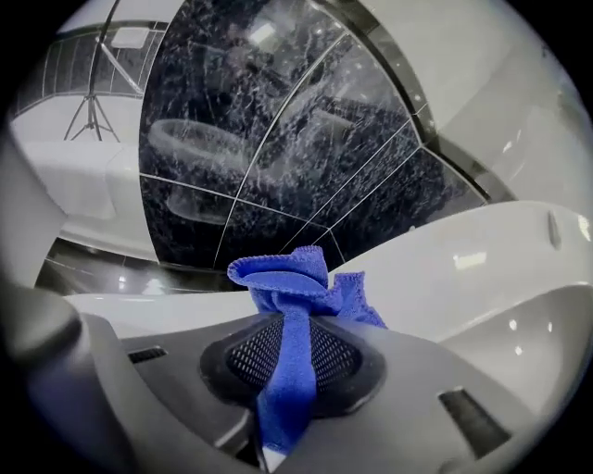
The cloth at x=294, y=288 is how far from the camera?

~9.7cm

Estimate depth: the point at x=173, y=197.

~25.4cm

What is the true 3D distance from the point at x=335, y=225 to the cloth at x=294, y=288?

~43.0cm

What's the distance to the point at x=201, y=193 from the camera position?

~27.4cm

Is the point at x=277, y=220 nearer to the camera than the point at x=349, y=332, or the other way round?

The point at x=349, y=332

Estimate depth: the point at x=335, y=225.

~49.4cm

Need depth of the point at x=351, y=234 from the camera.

~43.4cm

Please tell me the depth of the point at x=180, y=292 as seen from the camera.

~44.3cm

